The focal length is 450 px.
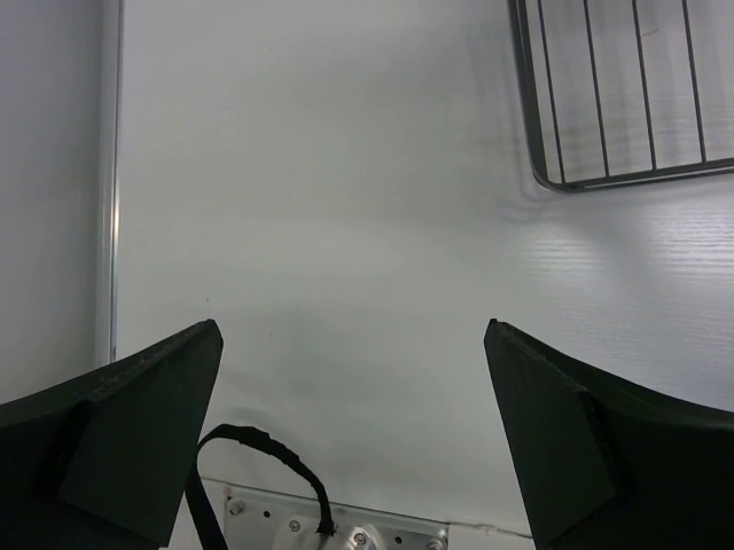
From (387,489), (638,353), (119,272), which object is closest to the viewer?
(638,353)

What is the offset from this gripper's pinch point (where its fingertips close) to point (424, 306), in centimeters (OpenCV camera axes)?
(5.1, 0.7, 21.9)

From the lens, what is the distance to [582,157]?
0.34m

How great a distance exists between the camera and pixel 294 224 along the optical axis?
39.5 cm

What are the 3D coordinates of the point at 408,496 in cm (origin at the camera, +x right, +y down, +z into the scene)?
(3.2, 18.6, 37.6)

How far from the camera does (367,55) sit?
1.231 feet

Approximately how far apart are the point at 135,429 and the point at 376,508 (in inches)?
13.31

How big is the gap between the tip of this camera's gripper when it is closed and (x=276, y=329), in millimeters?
266

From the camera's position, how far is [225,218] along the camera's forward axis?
41.1 cm

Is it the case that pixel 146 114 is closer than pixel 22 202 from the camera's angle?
Yes

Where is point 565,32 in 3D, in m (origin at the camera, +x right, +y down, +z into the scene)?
(0.148, -0.185, 0.339)

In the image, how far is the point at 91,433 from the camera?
0.260ft

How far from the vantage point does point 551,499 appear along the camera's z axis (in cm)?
9.8

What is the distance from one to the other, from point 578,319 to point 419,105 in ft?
0.69

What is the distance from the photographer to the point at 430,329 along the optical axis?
1.206 feet

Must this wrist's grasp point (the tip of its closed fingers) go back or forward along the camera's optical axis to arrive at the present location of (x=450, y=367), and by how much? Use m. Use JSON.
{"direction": "forward", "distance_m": 0.215}

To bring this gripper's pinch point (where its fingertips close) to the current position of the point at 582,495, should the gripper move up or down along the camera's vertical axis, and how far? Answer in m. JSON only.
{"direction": "down", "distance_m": 0.023}

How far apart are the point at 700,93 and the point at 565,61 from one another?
0.312 feet

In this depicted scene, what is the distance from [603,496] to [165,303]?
0.43m

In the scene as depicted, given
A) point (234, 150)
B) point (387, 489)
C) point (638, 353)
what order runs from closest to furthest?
point (638, 353) → point (387, 489) → point (234, 150)

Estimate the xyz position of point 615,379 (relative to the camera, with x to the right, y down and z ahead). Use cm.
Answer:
(5.1, 2.2, 9.3)

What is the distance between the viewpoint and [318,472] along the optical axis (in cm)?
39.6

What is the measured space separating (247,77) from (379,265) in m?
0.21

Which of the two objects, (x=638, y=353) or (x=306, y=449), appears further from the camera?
(x=306, y=449)

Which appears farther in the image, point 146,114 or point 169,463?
point 146,114

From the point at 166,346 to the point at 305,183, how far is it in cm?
29.2

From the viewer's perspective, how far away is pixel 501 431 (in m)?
0.35
